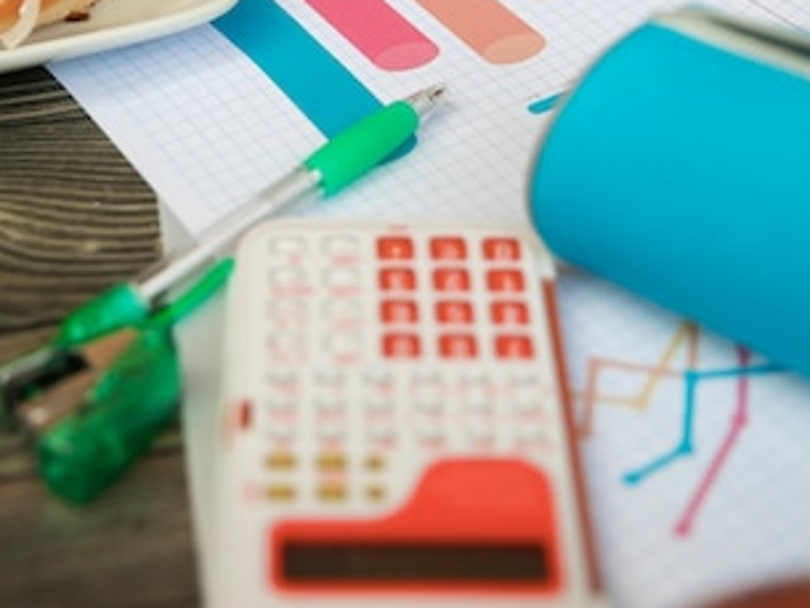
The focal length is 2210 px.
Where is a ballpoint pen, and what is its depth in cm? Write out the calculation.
Position in the image: (142, 314)
Edges: (41, 442), (439, 86)
Size in pixels = sqrt((439 - 41)^2 + (442 - 86)^2) = 534 px
True size ≈ 11.2 cm
Depth = focal length * true size / size in pixels = 2210 * 11.2 / 534 = 46.4 cm
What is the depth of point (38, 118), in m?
0.555
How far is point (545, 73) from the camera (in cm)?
56.2
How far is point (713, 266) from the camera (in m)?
0.462
